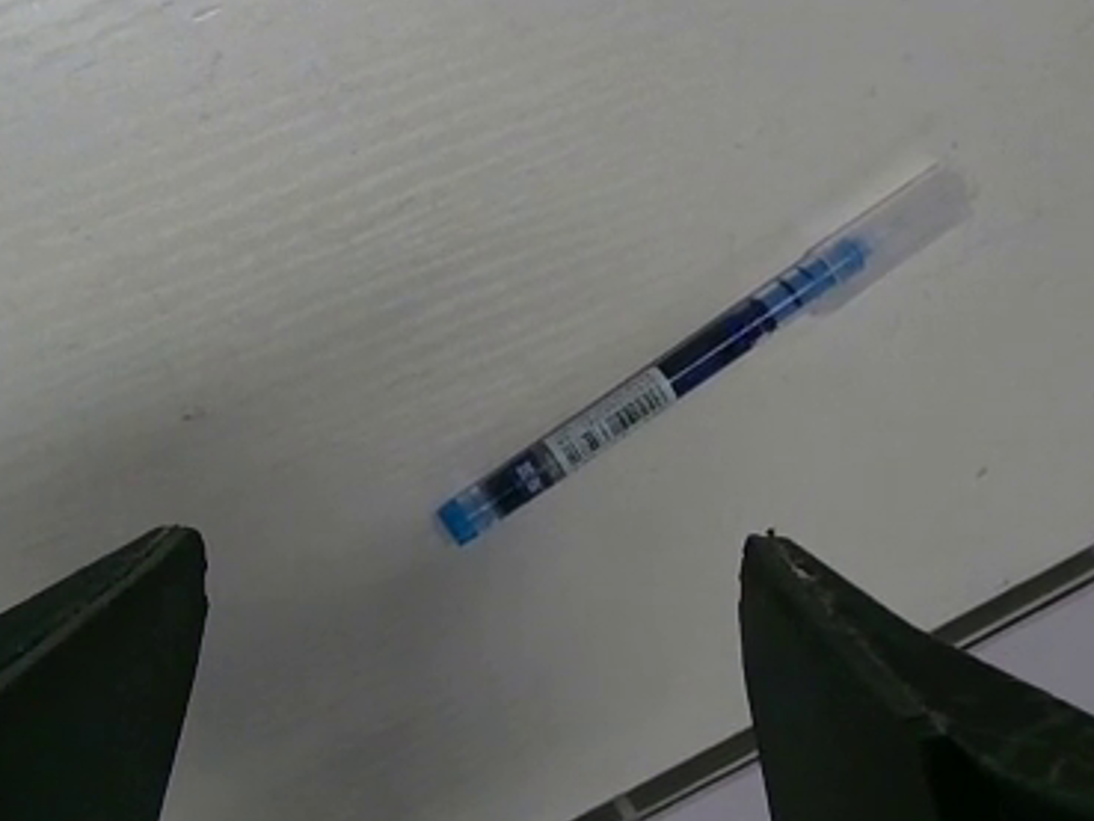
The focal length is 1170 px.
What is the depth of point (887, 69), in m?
0.259
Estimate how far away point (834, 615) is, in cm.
11.2
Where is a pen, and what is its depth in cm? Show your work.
Position in the image: (849, 259)
Endpoints: (446, 529), (964, 183)
Size in the image = √((964 − 446)² + (529 − 183)²) = 623 px
Actual size ≈ 14.5 cm
Depth = focal length × actual size ÷ size in the image = 1170 × 14.5 ÷ 623 = 27.2 cm
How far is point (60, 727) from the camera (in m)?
0.105
